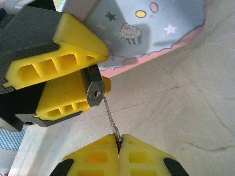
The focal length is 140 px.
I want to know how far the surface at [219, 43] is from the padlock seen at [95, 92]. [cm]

10.0 centimetres

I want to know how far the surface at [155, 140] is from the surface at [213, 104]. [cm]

5.2 centimetres

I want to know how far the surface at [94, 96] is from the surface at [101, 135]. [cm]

9.8 centimetres

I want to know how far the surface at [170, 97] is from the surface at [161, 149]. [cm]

4.2 centimetres

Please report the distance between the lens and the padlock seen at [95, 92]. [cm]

9.2 centimetres

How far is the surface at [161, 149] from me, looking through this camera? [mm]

112 millimetres

